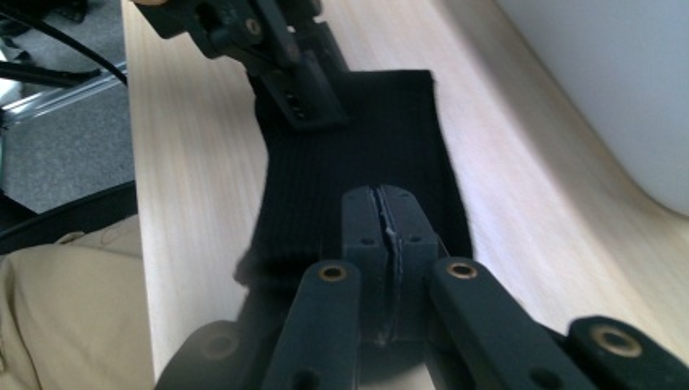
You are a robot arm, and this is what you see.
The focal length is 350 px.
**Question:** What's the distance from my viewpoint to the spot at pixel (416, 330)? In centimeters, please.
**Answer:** 7

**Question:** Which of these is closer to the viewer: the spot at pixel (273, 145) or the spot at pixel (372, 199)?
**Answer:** spot at pixel (372, 199)

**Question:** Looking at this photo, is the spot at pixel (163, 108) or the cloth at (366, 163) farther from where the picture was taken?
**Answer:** spot at pixel (163, 108)

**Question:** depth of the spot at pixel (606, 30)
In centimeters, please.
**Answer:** 13

